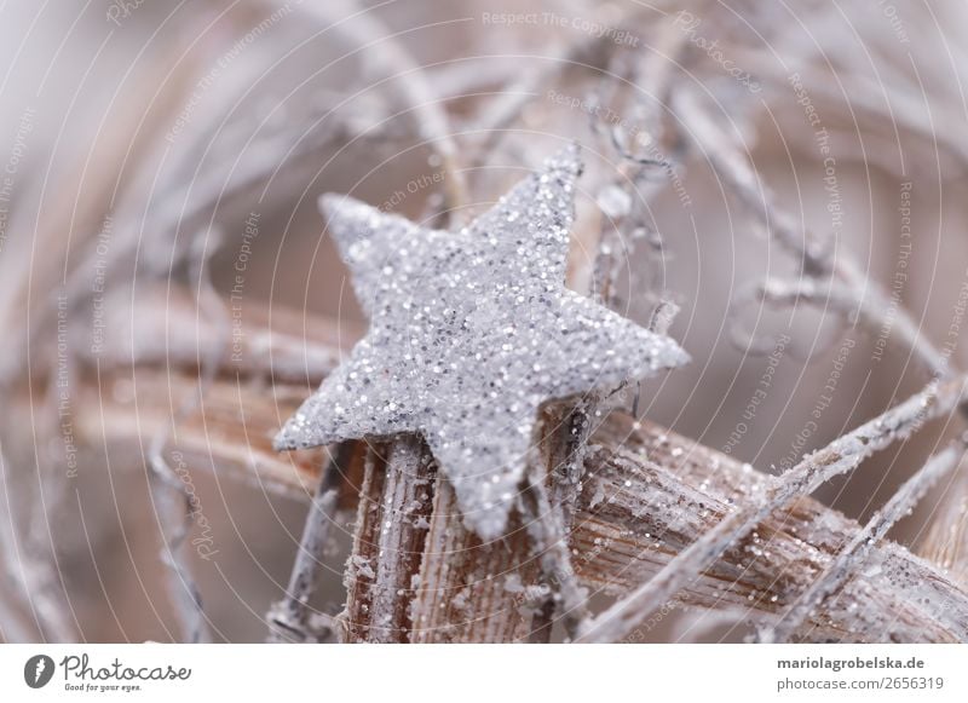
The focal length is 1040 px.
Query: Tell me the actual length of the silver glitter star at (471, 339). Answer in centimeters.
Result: 2.9 cm
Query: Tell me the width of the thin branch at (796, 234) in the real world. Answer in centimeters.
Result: 0.2 cm
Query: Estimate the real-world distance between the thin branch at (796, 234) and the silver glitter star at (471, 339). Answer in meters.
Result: 0.032 m
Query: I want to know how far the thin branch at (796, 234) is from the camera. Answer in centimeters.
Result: 8.8 cm
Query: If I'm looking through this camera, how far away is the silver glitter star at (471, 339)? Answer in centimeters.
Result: 7.4 cm
